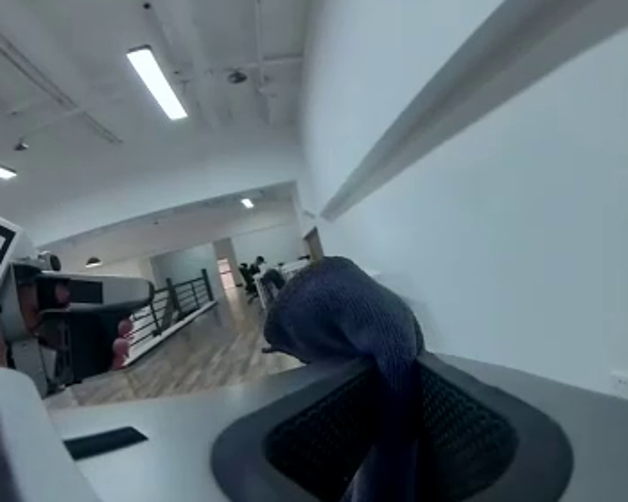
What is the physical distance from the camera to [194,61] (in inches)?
105.58

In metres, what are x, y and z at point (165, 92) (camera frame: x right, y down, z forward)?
(-1.615, -1.544, 2.532)

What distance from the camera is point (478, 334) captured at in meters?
1.168

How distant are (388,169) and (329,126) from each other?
886 mm

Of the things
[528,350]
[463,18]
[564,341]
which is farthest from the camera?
[528,350]

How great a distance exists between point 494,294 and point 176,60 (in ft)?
11.980

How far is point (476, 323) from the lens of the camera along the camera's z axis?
116.7cm

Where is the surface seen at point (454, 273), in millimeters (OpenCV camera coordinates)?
(700, 127, 1244)

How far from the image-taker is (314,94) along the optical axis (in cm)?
253.5

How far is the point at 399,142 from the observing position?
140.7 centimetres

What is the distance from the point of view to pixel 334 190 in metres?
2.651

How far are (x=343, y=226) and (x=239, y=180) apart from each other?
6.381 feet

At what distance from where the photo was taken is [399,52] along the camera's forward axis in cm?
90.3

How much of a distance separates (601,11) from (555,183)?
0.488 meters

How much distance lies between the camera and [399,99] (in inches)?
39.92

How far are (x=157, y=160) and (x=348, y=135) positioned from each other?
3.670 meters

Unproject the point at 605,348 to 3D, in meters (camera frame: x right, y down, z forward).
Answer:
(0.819, 0.331, 0.484)

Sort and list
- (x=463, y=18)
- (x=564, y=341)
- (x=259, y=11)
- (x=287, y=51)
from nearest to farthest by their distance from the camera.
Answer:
(x=463, y=18) → (x=564, y=341) → (x=259, y=11) → (x=287, y=51)

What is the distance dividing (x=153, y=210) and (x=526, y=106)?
4833mm

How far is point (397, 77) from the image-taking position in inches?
38.52

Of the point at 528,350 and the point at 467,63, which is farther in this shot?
the point at 528,350

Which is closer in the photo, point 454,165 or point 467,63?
point 467,63

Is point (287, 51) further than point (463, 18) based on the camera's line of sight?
Yes
